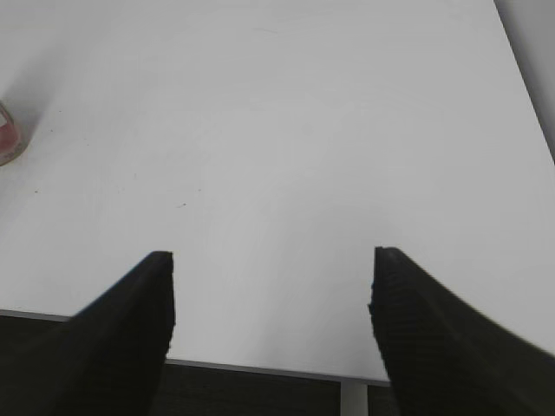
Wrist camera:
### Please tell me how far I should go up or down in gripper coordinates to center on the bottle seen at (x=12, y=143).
50 millimetres down.

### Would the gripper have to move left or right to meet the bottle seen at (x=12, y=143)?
Left.

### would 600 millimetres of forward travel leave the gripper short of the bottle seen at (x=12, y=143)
No.

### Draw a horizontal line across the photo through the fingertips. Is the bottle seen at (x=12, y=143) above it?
Yes.

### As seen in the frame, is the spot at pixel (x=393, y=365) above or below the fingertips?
Below.

